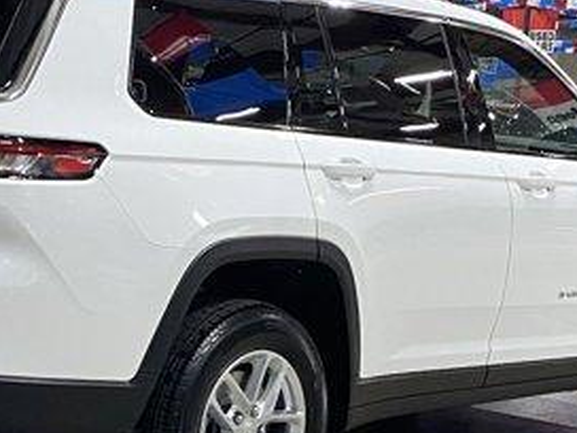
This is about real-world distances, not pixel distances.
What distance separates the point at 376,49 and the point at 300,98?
19.4 inches

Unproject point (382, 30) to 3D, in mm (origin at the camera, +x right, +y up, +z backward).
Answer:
(324, 640, -5150)

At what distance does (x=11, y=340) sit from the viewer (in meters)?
3.89

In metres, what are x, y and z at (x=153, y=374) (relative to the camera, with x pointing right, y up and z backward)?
(-0.39, -0.45, -4.19)

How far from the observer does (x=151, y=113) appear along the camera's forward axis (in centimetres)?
421

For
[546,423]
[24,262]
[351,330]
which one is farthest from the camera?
[546,423]

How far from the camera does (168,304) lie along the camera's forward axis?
13.8ft

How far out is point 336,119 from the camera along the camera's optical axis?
4.81m

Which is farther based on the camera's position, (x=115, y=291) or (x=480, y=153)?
(x=480, y=153)

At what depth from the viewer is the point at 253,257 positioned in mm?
4419

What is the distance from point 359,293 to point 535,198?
109cm

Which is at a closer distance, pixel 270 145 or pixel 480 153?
pixel 270 145

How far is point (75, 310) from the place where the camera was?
157 inches

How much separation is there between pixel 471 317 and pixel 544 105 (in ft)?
3.28

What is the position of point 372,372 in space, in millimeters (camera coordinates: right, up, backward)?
(283, -527, -4984)

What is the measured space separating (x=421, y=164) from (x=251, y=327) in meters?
0.96

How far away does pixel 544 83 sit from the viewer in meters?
5.89

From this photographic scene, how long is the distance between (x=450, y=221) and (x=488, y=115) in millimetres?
541

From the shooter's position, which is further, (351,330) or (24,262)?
(351,330)

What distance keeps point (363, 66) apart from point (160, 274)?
1233mm

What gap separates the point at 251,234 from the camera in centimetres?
439

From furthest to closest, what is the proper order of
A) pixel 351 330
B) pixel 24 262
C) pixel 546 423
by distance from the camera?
pixel 546 423
pixel 351 330
pixel 24 262

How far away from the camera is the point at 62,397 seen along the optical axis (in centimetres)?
400
